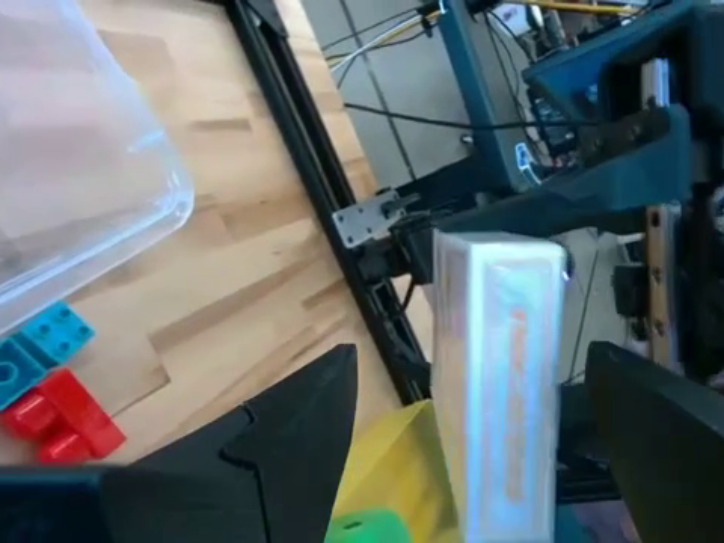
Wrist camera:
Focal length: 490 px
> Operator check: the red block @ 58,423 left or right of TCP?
Pretty sure it's left.
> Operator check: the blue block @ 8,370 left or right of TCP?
Pretty sure it's left.
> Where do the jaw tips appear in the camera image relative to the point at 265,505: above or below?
The jaw tips appear above the point at 265,505 in the camera image.
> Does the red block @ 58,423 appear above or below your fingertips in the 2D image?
The red block @ 58,423 appears below the fingertips in the 2D image.
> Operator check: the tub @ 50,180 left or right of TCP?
Pretty sure it's left.
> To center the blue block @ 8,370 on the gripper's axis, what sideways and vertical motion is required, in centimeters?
You'd move 26.9cm left and 9.9cm down.
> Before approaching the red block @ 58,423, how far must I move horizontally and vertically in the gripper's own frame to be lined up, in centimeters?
It's 24.7cm left and 13.6cm down in the gripper's frame.
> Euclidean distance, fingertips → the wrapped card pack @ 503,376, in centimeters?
The gap is 0.9cm.
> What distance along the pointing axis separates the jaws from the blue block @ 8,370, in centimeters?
Something like 15.9cm.
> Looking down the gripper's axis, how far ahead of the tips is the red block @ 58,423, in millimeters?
158mm forward.
